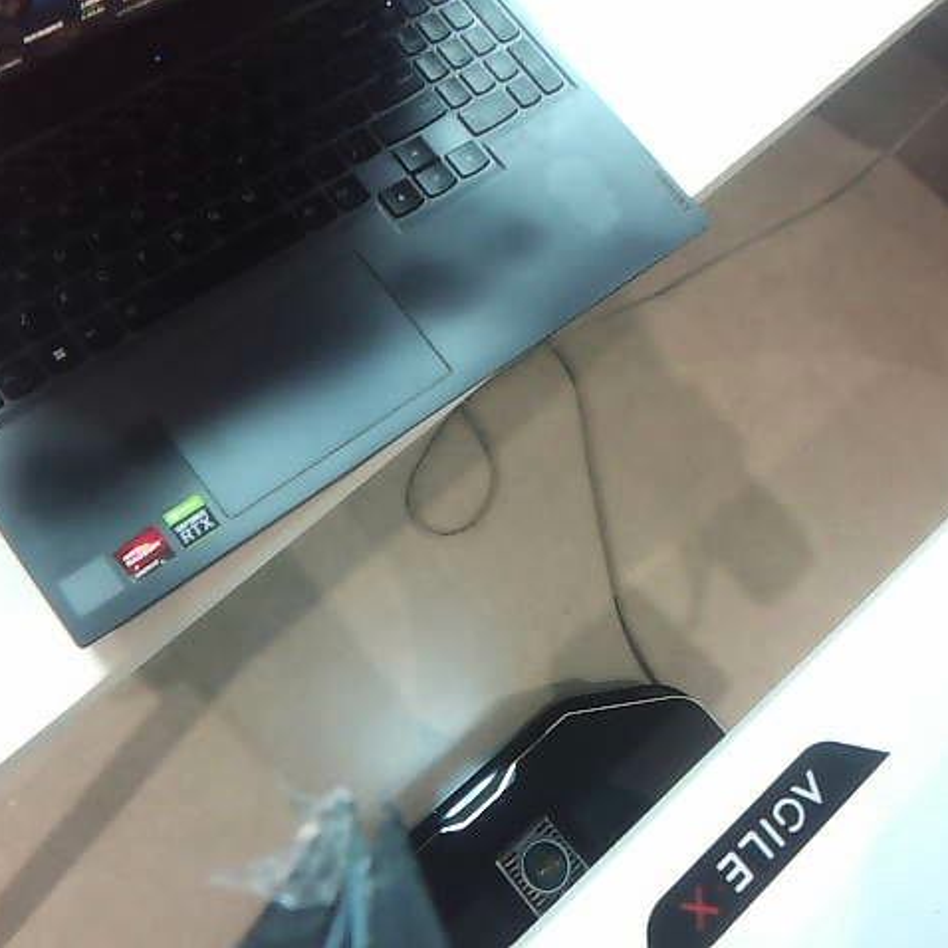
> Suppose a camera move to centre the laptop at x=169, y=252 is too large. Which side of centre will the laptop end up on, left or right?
Right
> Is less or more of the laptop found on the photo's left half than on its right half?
More
